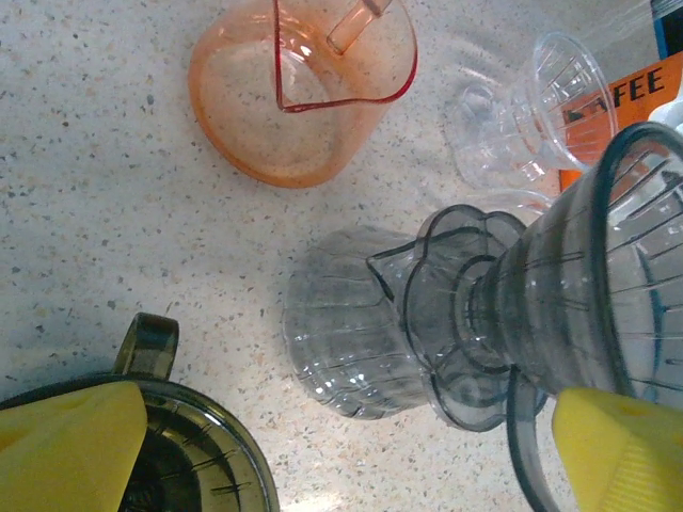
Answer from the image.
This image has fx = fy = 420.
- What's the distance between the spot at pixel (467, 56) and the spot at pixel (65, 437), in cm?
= 39.5
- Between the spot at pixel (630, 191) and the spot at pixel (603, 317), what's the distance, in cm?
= 7.5
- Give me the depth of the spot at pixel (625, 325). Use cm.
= 16.0
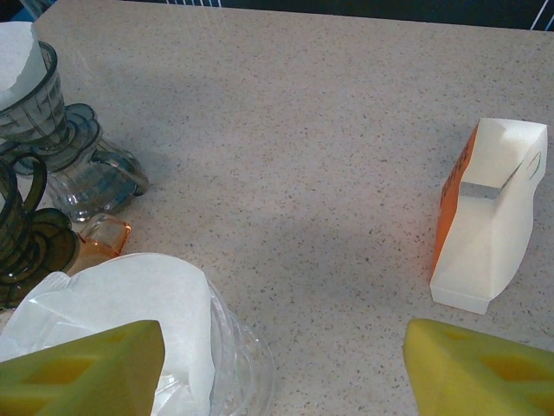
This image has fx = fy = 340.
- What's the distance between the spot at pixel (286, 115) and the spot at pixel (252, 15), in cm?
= 25.4
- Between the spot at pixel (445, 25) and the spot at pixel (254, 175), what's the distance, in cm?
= 38.7
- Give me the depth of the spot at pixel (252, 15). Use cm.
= 58.6
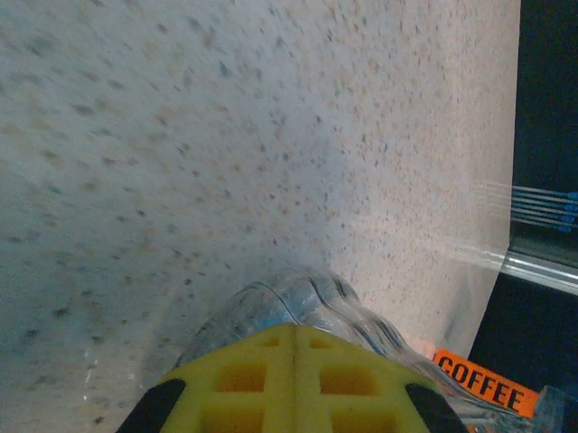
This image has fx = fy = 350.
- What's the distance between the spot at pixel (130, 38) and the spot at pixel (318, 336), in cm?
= 8.3
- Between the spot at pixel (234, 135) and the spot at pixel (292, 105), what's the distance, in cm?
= 3.0
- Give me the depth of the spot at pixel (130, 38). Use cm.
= 8.2
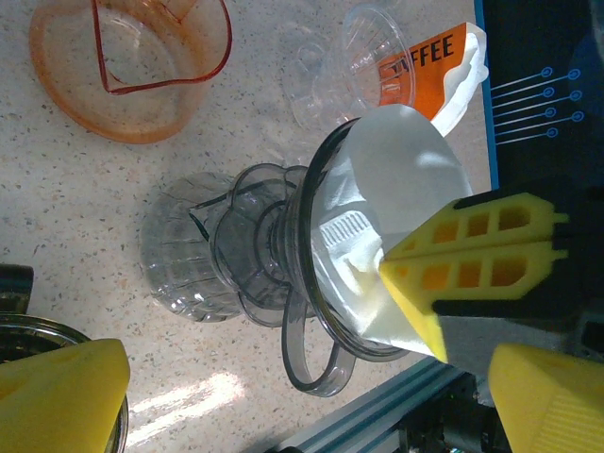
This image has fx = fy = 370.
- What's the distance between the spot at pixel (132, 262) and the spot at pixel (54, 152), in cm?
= 8.4
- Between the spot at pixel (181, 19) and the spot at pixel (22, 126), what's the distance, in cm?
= 12.7
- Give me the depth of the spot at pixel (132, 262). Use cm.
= 25.0
